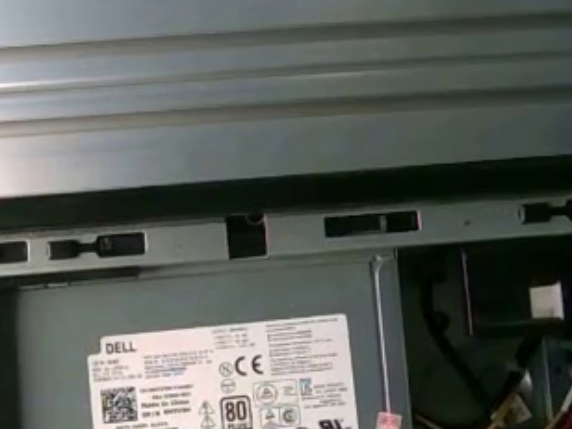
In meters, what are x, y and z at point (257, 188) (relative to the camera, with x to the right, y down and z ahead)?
(-0.008, -0.007, 0.210)

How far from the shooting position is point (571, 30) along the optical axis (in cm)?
40.3

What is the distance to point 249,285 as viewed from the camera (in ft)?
0.71

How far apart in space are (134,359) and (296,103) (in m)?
0.21

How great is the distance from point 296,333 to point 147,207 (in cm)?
5.7

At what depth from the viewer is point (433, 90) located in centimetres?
39.3

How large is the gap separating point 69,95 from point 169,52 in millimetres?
56

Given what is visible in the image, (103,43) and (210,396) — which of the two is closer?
(210,396)

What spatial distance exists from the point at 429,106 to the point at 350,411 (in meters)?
0.22

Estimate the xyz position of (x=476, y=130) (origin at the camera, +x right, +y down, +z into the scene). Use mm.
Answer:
(97, -42, 391)

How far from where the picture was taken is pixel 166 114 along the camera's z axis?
0.38m

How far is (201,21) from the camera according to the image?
0.39 metres

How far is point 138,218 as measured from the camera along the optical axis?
0.678ft

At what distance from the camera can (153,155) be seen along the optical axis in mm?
378

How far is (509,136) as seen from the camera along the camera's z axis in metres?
0.39

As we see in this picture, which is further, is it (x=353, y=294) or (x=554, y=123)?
(x=554, y=123)

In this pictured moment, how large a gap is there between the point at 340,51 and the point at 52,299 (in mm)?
233

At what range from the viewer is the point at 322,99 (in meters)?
0.39

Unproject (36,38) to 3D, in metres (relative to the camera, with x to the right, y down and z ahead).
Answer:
(-0.130, -0.092, 0.383)

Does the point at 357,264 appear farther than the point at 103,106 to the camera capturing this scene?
No

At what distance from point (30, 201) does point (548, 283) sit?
0.507 feet
